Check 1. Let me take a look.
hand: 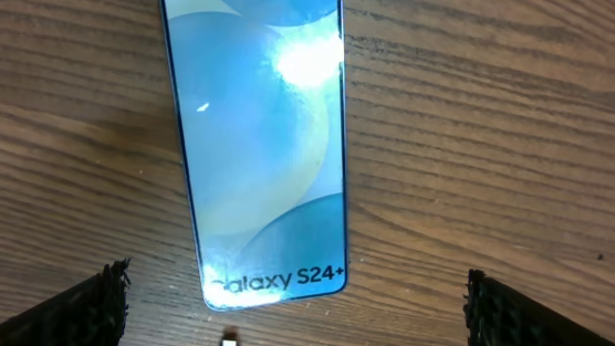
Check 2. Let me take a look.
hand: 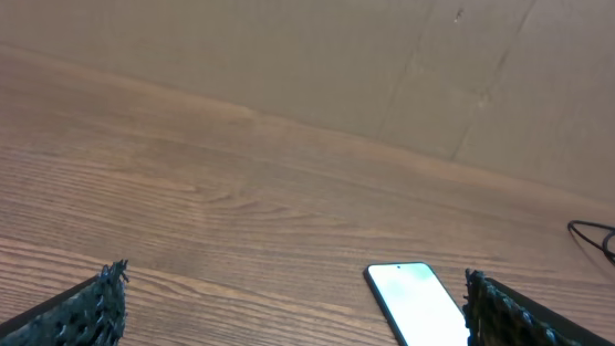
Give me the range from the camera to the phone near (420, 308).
0.324 meters
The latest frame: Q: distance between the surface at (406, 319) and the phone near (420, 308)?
0.022 meters
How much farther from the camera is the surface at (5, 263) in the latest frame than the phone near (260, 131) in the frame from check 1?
0.098 meters
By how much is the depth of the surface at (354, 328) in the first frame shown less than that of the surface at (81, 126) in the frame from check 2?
0.219 meters
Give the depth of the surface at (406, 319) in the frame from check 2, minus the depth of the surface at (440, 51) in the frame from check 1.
0.133 meters
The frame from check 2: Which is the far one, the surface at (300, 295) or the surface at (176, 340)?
the surface at (300, 295)
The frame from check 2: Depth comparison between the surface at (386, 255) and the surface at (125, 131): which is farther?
the surface at (125, 131)
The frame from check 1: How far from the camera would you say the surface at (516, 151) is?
0.200 meters
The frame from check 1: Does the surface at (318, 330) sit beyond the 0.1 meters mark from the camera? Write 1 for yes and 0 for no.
1
